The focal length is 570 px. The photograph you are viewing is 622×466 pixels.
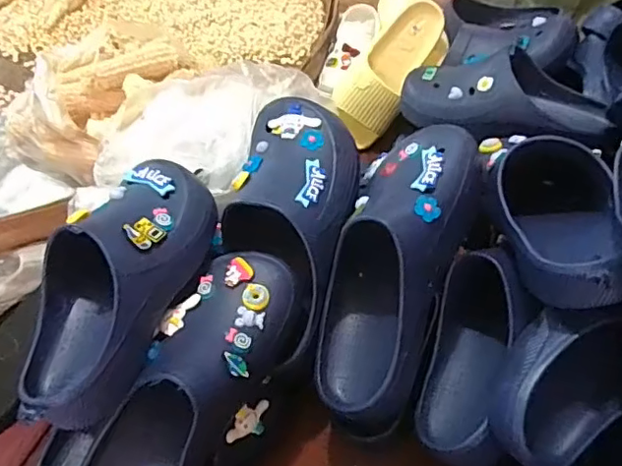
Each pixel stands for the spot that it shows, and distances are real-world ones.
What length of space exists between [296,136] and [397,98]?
304mm

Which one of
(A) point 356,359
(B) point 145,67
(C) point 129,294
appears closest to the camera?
(C) point 129,294

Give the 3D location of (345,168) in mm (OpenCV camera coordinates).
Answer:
(38, -69, 608)

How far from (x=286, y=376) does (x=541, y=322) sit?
26.7cm

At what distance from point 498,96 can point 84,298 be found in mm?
542

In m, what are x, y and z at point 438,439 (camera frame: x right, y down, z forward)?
(0.112, 0.183, 0.498)

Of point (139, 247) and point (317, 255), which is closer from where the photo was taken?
point (139, 247)

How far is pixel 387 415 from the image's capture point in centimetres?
50.6

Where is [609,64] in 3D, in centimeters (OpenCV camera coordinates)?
(38.4, -21.7, 72.6)

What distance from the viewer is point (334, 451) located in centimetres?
58.2

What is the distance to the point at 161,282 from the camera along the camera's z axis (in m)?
0.48

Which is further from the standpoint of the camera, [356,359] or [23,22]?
[23,22]

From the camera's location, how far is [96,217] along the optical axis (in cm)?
50.3

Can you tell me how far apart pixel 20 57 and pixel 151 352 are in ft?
2.73

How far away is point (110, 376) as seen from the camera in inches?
17.71

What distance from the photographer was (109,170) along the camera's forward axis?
2.066 ft

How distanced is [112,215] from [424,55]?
598mm

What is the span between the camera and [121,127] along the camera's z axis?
2.245 feet

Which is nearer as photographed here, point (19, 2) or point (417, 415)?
point (417, 415)

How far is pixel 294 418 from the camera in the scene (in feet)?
1.98

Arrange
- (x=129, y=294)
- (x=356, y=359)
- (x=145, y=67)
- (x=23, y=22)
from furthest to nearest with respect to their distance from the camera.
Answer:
1. (x=23, y=22)
2. (x=145, y=67)
3. (x=356, y=359)
4. (x=129, y=294)

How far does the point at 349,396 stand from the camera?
0.53 meters

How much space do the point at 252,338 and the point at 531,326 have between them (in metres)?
0.25
